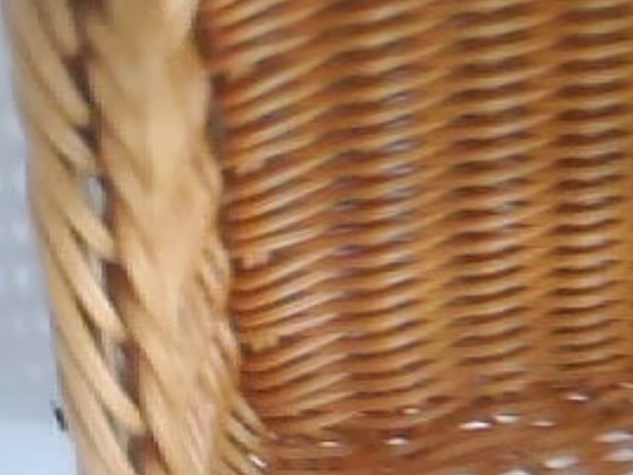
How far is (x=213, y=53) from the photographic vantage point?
21.0cm

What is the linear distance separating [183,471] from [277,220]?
0.069 m

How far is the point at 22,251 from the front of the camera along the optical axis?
23.7cm

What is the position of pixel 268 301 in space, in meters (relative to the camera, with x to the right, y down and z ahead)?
(-0.009, 0.012, 0.234)

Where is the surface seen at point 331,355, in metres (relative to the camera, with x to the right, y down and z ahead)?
(0.003, 0.023, 0.244)

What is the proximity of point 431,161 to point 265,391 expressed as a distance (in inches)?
2.20

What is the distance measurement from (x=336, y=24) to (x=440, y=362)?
7.8cm

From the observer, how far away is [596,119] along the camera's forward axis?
237mm

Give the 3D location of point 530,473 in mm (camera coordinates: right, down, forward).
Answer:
(47, 52, 271)

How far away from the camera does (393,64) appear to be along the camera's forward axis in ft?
0.721

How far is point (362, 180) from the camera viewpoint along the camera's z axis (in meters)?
0.229

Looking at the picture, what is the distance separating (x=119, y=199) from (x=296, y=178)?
0.267 ft

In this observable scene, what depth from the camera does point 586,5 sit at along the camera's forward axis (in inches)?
8.89

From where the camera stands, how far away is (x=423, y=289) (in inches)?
9.61

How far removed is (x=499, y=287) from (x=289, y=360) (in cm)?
4.5

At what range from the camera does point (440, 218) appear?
238 millimetres

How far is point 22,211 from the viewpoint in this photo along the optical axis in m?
0.234
